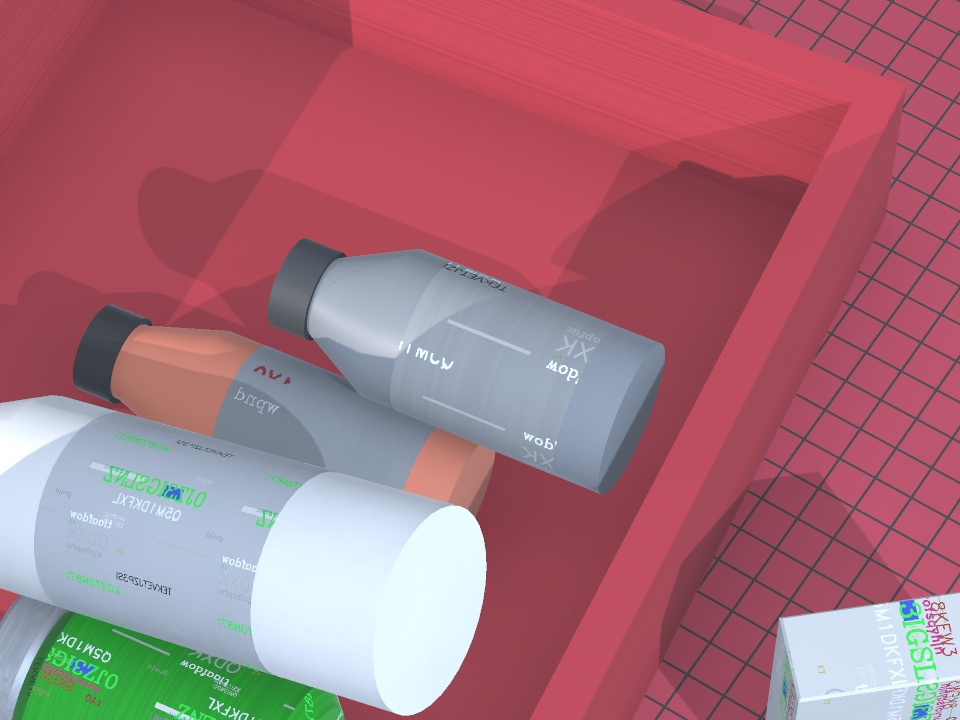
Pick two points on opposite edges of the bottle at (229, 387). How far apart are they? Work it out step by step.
Real size ~ 14.0 cm
Endpoints: (80, 343), (492, 465)
Size in pixels = sqrt((492 - 80)**2 + (465 - 343)**2) = 430 px
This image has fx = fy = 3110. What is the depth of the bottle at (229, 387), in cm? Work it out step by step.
Depth = focal length * real size / size in pixels = 3110 * 14.0 / 430 = 101.3 cm
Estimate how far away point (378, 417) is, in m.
0.983
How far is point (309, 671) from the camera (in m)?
0.857
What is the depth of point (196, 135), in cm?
109.7
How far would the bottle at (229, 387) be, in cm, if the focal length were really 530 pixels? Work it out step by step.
Depth = focal length * real size / size in pixels = 530 * 14.0 / 430 = 17.3 cm
